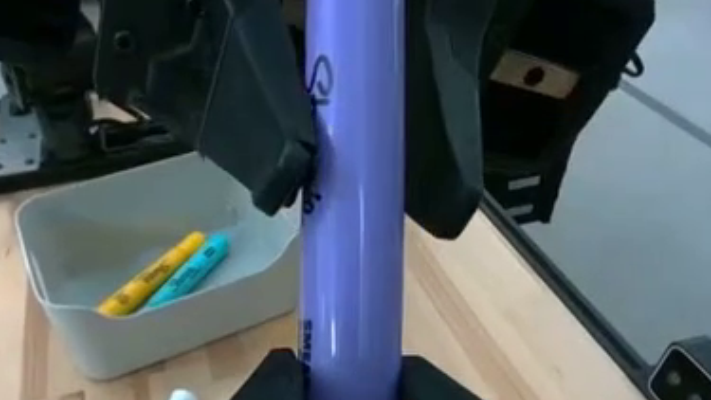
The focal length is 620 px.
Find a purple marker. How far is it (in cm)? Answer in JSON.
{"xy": [351, 213], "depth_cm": 9.7}
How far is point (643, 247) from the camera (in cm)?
176.4
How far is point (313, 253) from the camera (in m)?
0.099
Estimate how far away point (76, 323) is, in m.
0.387
